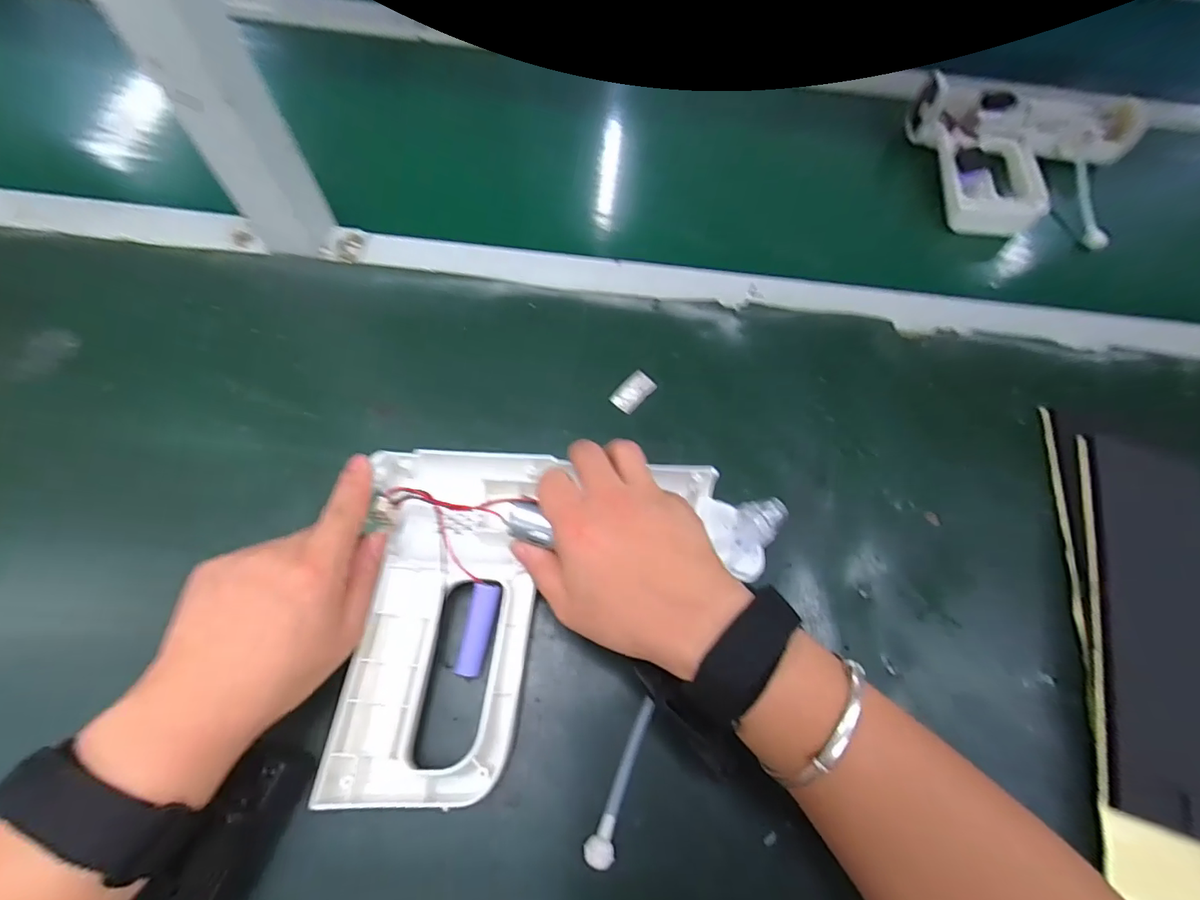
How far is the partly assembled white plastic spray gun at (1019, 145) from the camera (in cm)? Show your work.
Edges: (906, 117), (1133, 148)
True size ≈ 21.7 cm
Apparent size = sqrt((1133 - 906)^2 + (148 - 117)^2) = 229 px
Focal length ≈ 510 px
Depth = focal length * true size / apparent size = 510 * 21.7 / 229 = 48.3 cm
